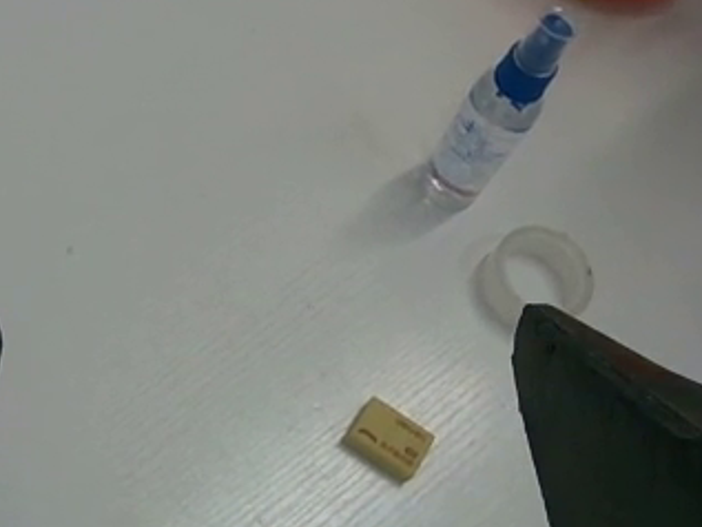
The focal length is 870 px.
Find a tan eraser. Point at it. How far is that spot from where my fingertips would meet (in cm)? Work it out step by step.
Where the fingertips would meet: pixel (251, 321), depth: about 14.9 cm
Tan eraser: pixel (384, 437), depth: about 36.9 cm
Forward = object depth - fingertip depth = 36.9 - 14.9 = 22.0 cm
Right of the fingertips: about 4.8 cm
Down from the fingertips: about 7.4 cm
Straight-line distance = sqrt(forward^2 + right^2 + down^2) = sqrt(22.0^2 + 4.8^2 + 7.4^2) = 23.7 cm
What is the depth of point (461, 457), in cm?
38.3
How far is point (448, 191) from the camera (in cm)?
43.2
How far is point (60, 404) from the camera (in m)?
0.363
